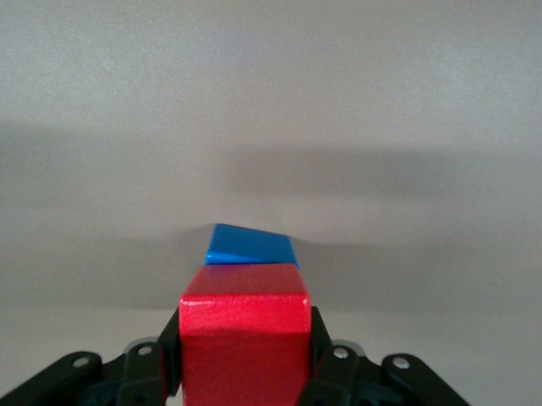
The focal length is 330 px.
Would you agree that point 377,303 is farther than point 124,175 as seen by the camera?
Yes

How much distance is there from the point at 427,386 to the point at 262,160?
0.481ft

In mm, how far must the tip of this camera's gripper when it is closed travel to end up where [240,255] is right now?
36

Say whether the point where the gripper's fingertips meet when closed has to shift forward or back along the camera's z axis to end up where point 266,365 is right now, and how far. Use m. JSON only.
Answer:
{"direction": "back", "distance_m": 0.033}

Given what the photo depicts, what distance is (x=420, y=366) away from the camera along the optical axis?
0.10 meters

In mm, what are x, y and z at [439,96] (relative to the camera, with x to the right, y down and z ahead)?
(103, -67, 202)

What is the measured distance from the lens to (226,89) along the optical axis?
0.19 metres

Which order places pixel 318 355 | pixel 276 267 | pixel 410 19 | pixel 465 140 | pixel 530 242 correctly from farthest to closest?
pixel 530 242 → pixel 465 140 → pixel 410 19 → pixel 276 267 → pixel 318 355

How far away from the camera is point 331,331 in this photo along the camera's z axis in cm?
24.2

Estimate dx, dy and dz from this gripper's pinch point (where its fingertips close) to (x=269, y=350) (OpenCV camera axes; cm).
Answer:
(0.9, -0.1, -3.4)

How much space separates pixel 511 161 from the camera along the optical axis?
21.6 cm

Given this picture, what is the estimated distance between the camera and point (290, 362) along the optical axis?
0.13m

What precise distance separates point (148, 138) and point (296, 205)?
0.10m

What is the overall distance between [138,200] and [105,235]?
34 millimetres

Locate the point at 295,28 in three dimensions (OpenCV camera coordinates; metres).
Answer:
(0.013, -0.101, 0.187)

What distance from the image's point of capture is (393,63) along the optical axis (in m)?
0.20

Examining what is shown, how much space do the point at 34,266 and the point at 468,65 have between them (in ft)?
1.00

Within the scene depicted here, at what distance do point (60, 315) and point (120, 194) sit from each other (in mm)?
100

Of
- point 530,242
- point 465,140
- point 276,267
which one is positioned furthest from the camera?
point 530,242

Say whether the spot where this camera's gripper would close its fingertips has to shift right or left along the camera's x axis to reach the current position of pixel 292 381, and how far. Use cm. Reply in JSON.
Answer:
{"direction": "right", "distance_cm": 1.9}

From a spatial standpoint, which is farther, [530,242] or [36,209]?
[530,242]

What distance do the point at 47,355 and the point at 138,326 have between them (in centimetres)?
7.1

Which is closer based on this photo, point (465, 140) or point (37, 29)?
point (37, 29)

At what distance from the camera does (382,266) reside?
0.23 metres

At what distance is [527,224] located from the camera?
22.8 centimetres

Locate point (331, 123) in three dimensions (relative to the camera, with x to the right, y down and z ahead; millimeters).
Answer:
(36, -50, 203)

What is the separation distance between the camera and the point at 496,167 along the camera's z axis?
21.6 cm
